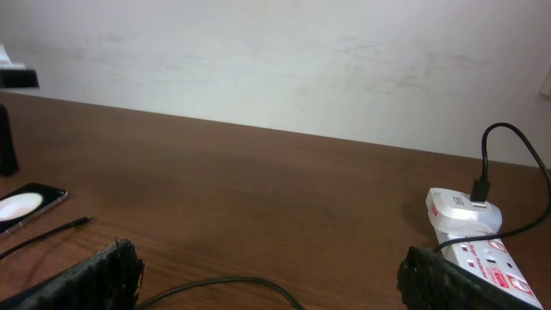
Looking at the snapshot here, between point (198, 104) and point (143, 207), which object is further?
point (198, 104)

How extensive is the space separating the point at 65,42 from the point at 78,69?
0.066 metres

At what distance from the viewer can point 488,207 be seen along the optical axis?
1.059ft

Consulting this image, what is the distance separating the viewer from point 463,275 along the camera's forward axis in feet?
0.228

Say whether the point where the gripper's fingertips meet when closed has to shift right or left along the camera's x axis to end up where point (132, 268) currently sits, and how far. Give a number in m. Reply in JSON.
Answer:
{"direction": "left", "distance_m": 0.046}

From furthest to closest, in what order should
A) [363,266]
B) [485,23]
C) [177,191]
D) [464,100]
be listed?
1. [464,100]
2. [485,23]
3. [177,191]
4. [363,266]

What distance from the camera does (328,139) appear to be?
2.026 feet

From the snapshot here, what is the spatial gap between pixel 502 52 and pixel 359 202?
37.4cm

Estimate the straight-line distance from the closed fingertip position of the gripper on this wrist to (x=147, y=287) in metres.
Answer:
0.244

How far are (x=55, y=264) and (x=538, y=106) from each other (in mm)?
775

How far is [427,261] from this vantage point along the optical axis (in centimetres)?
8.2

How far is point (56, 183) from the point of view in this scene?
0.427m

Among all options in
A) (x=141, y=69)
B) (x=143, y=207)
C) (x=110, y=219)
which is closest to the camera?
(x=110, y=219)

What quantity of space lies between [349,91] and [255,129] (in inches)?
8.79

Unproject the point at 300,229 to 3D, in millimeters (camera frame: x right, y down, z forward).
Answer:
(35, 98, 362)

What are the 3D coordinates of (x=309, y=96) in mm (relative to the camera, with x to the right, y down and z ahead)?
(78, -124, 599)

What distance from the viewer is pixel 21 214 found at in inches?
14.02

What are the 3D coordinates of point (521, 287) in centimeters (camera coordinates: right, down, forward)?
(24.0, 12.9, 26.8)

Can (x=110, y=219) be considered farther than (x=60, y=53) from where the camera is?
No

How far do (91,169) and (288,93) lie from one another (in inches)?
15.74

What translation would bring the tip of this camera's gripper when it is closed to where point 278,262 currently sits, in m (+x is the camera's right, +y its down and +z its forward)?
(0.006, 0.087, 0.219)

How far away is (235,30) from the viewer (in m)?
0.575

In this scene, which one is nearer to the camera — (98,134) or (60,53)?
(98,134)

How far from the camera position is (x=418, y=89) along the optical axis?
1.776 ft

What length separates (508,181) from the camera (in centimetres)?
49.2

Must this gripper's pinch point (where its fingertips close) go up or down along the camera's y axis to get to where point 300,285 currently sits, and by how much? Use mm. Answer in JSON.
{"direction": "down", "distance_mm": 102}

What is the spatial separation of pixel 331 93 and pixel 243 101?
0.199 metres
